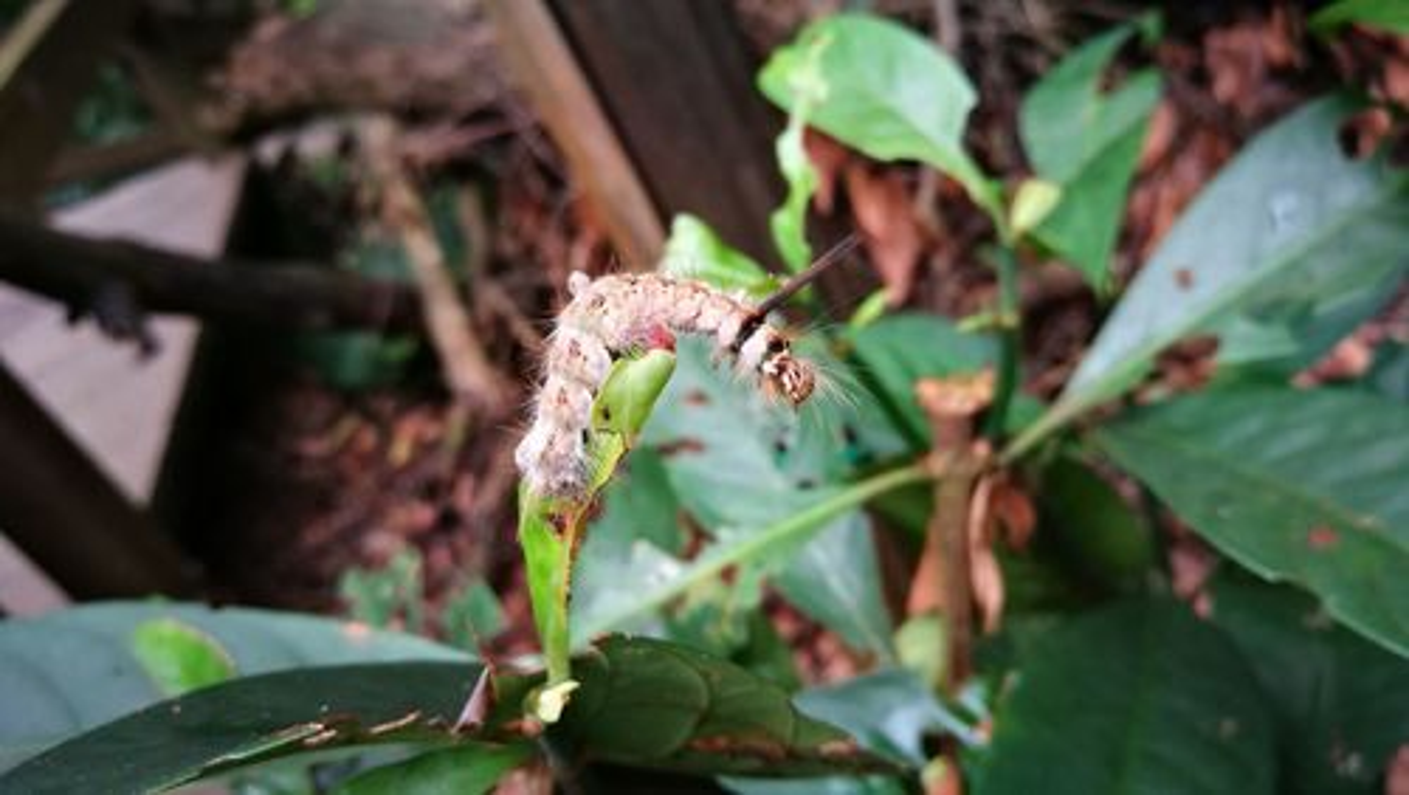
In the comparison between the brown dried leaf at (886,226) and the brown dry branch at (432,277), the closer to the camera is the brown dried leaf.
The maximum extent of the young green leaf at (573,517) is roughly 0.03 metres.
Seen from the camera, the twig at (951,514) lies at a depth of 0.19 metres.
